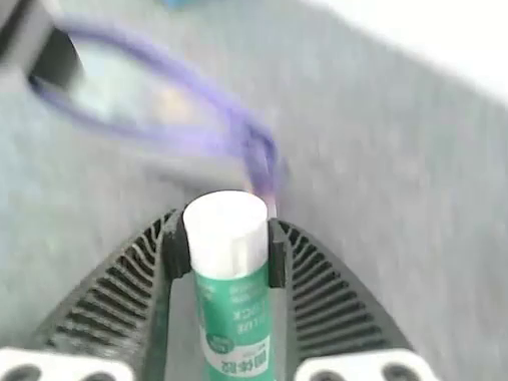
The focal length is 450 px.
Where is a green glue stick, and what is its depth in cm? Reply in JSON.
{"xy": [233, 306], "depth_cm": 12.2}
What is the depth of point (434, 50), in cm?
53.0
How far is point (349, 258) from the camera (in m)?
0.35
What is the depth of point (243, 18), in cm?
55.3
